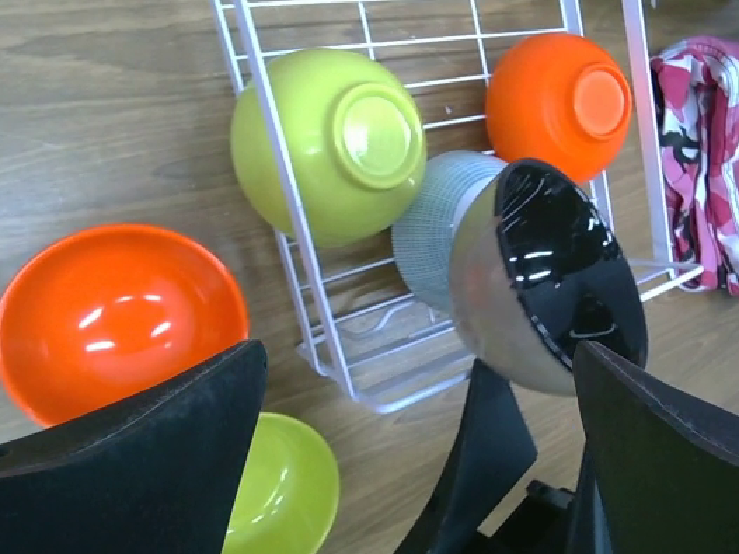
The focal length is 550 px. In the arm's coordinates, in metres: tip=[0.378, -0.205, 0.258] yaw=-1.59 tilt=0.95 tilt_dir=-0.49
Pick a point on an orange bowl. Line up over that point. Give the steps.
Orange bowl: at (121, 306)
Spot straight below the gripper: (234, 292)
Offset right in the picture ≈ -0.064 m
Offset up in the picture ≈ -0.003 m
Picture right, in the arm's axes = (cos(yaw), sin(yaw)) = (cos(-1.59), sin(-1.59)) = (-0.019, -1.000)
Picture up, in the arm's axes = (-sin(yaw), cos(yaw)) = (1.000, -0.019)
Move = offset right × picture right + offset up × picture up = -0.064 × (-0.019, -1.000) + (-0.003) × (1.000, -0.019) = (-0.002, 0.064) m
New position = tip + move = (0.378, -0.205) + (-0.002, 0.064) = (0.376, -0.141) m
Length of the move = √((-0.002)² + 0.064²) = 0.064 m
Lined up to begin with (within 0.02 m)? 0.064 ≥ 0.02, so no
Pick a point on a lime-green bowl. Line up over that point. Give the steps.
Lime-green bowl: at (351, 121)
Spot straight below the gripper: (234, 292)
Offset right in the picture ≈ 0.033 m
Offset up in the picture ≈ 0.089 m
Picture right, in the arm's axes = (cos(yaw), sin(yaw)) = (cos(-1.59), sin(-1.59)) = (-0.019, -1.000)
Picture up, in the arm's axes = (-sin(yaw), cos(yaw)) = (1.000, -0.019)
Move = offset right × picture right + offset up × picture up = 0.033 × (-0.019, -1.000) + 0.089 × (1.000, -0.019) = (0.088, -0.035) m
New position = tip + move = (0.378, -0.205) + (0.088, -0.035) = (0.466, -0.240) m
Length of the move = √(0.088² + (-0.035)²) = 0.095 m
Lined up to begin with (within 0.02 m)? 0.095 ≥ 0.02, so no
